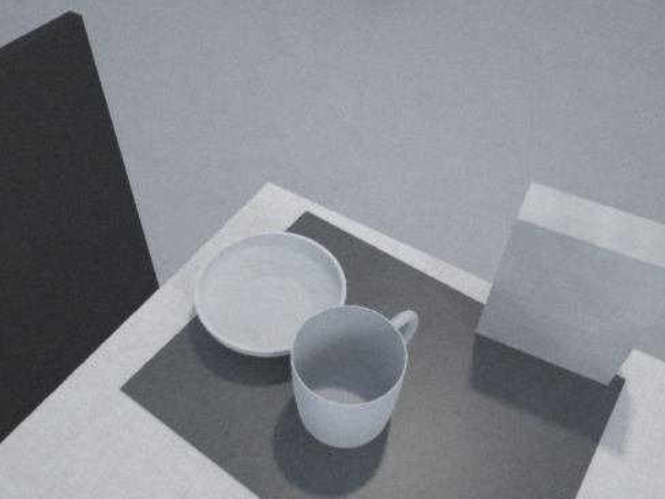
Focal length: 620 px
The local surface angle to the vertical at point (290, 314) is 90 degrees.
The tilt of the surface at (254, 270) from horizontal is 29 degrees.
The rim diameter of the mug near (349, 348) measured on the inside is 9 centimeters.
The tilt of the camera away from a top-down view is 41 degrees.
